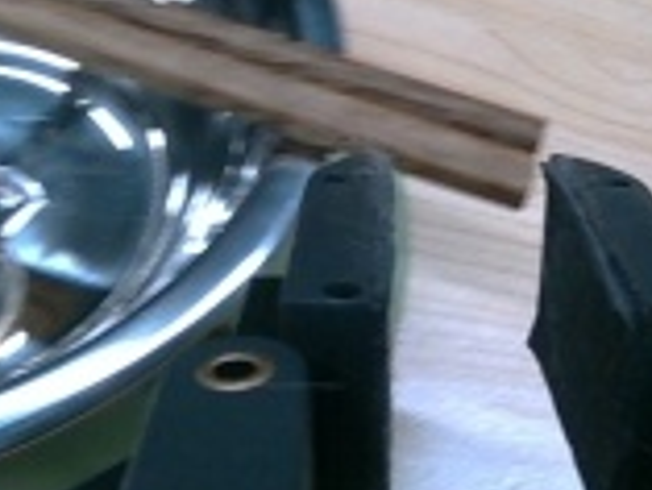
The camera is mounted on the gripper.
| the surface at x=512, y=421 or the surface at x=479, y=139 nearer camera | The surface at x=479, y=139. |
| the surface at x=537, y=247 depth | 182 millimeters. |
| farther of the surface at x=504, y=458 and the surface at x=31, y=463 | The surface at x=504, y=458. |
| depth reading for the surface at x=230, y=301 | 95 millimeters. |
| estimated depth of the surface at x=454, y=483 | 155 millimeters. |
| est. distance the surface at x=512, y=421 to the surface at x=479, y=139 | 75 millimeters. |
